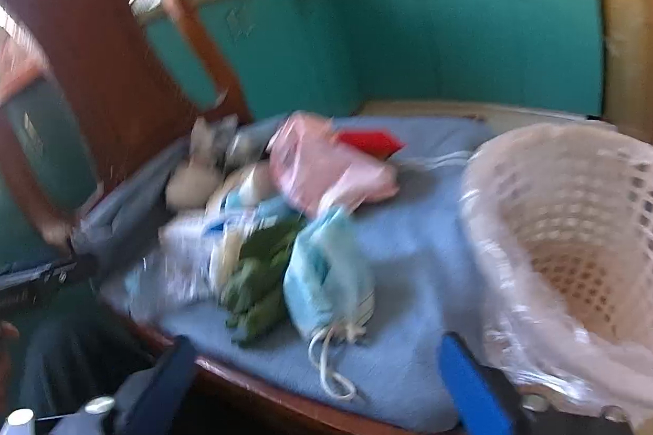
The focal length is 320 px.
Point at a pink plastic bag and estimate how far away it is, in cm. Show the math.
Location: (316, 172)
Edge pixels: (302, 211), (348, 145)
Apparent span = sqrt((348 - 302)**2 + (211 - 145)**2) = 80 px
Real span ~ 7.7 cm
Distance = focal length * real span / apparent span = 320 * 7.7 / 80 = 30.8 cm
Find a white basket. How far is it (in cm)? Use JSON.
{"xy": [567, 269], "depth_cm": 30.5}
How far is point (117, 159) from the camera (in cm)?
35.1
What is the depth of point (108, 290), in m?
0.336
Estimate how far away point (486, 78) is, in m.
1.213
